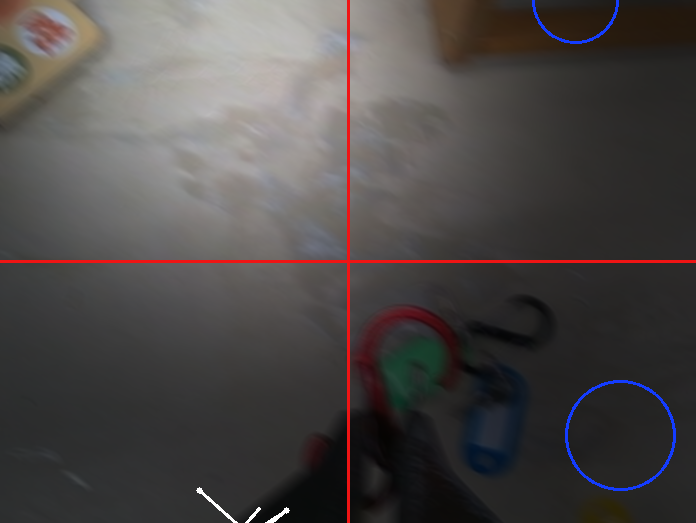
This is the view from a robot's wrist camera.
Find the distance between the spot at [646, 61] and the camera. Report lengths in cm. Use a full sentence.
The depth of the spot at [646, 61] is 33.8 centimeters.
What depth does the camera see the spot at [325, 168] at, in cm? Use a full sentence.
The spot at [325, 168] has a depth from the camera of 31.1 centimeters.
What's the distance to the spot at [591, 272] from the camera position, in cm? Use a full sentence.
The spot at [591, 272] has a depth from the camera of 30.5 centimeters.
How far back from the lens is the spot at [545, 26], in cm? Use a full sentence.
Along the camera's viewing axis, the spot at [545, 26] is 30.9 centimeters out.
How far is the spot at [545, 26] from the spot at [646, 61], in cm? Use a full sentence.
The 3D distance between the spot at [545, 26] and the spot at [646, 61] comes to 7.0 centimeters.
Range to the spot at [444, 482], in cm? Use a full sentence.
Seen from the camera, the spot at [444, 482] lies at a depth of 9.7 centimeters.
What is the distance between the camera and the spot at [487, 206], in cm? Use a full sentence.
The depth at the spot at [487, 206] is 31.1 centimeters.
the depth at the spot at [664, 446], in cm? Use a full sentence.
The spot at [664, 446] lies at roughly 28.4 centimeters from the camera.
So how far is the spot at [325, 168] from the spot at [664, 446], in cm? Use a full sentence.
The straight-line distance between the spot at [325, 168] and the spot at [664, 446] is 20.4 centimeters.
